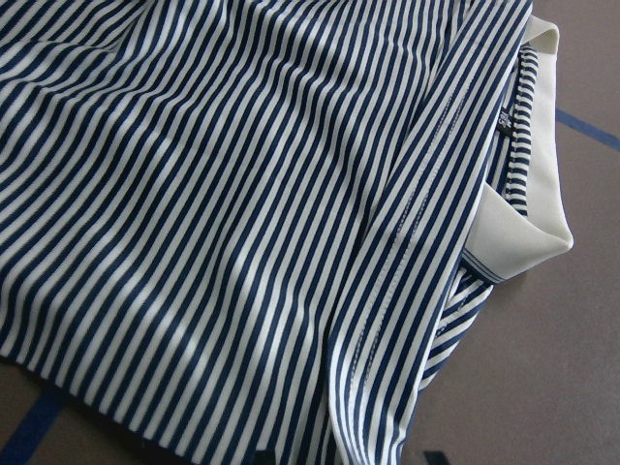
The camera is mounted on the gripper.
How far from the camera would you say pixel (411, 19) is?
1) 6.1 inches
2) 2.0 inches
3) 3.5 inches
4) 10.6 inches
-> 4) 10.6 inches
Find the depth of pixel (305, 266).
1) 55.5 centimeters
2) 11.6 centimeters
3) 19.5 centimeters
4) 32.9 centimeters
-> 3) 19.5 centimeters
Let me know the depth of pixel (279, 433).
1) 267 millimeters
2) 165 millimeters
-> 2) 165 millimeters
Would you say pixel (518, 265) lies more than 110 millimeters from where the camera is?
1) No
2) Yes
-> 2) Yes
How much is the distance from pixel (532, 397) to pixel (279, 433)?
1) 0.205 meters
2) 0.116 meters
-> 2) 0.116 meters
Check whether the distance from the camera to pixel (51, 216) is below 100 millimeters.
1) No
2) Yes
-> 1) No
